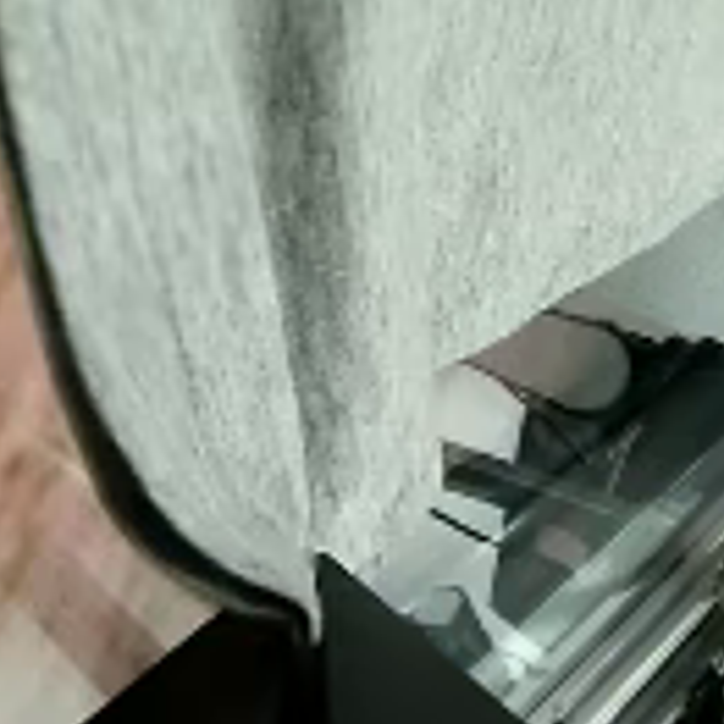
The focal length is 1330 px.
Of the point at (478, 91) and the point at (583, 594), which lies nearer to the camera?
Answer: The point at (478, 91).
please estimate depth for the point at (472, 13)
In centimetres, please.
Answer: Approximately 20.2 centimeters.
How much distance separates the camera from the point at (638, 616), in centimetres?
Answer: Approximately 56.6 centimeters.
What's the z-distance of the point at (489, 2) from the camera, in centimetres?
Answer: Approximately 20.4 centimeters.
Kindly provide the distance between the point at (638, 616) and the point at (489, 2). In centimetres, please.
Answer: Approximately 40.8 centimeters.
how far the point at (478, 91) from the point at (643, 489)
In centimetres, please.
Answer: Approximately 29.5 centimeters.
